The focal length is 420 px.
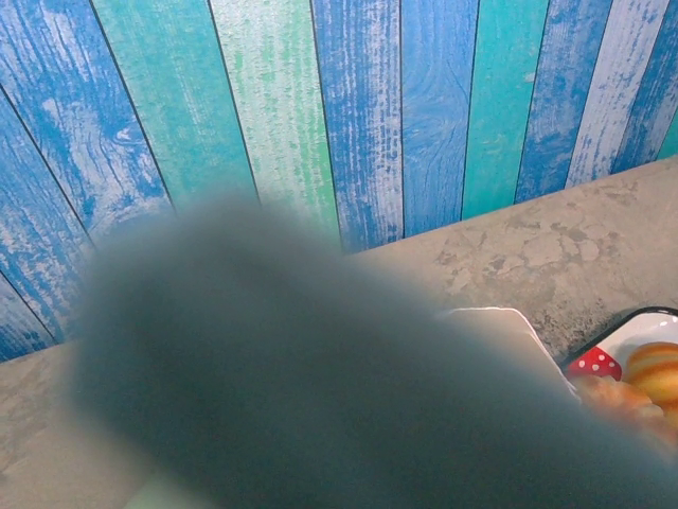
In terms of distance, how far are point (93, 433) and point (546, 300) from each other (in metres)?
0.50

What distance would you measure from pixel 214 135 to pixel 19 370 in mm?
349

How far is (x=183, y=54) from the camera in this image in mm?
388

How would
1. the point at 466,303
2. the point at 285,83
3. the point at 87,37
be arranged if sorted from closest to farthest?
the point at 87,37 < the point at 285,83 < the point at 466,303

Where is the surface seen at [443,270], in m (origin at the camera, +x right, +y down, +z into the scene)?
(0.130, 0.020, 0.527)

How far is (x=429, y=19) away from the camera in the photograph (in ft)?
1.46

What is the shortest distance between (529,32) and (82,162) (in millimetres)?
522

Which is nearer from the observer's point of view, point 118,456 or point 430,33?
point 118,456

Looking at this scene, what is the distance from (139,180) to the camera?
43.9 cm

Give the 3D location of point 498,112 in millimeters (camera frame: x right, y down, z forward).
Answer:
(207, -187, 542)

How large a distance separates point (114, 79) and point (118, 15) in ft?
0.18

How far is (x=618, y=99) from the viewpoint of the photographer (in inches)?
23.36

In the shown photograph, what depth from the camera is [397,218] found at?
0.58 m

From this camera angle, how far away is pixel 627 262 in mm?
505

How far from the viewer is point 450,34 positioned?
46.2 centimetres

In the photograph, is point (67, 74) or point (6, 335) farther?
point (6, 335)

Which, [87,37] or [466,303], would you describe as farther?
[466,303]

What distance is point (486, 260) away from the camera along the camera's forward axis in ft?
1.75

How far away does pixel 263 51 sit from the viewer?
0.41 m

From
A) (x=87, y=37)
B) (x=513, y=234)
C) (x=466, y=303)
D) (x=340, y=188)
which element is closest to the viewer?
(x=87, y=37)

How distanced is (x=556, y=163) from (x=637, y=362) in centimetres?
35.5

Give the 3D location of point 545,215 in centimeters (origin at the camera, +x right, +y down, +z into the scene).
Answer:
(29.4, -5.6, 59.3)

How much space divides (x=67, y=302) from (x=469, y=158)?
0.54 m
